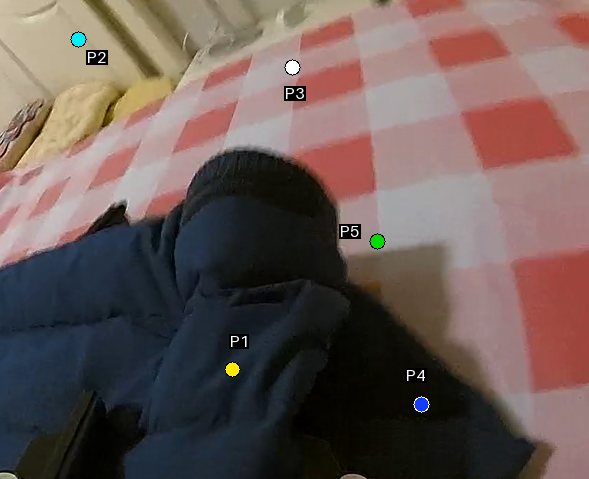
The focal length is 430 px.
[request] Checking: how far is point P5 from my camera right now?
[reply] Roughly 18.9 cm.
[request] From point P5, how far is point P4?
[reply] Roughly 8.2 cm.
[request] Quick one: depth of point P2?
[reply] Roughly 98.2 cm.
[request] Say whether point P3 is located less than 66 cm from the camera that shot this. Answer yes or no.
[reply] Yes.
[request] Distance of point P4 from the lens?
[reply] Roughly 12.3 cm.
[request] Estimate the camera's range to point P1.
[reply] Roughly 10.1 cm.
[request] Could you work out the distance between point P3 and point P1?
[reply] Roughly 31.2 cm.
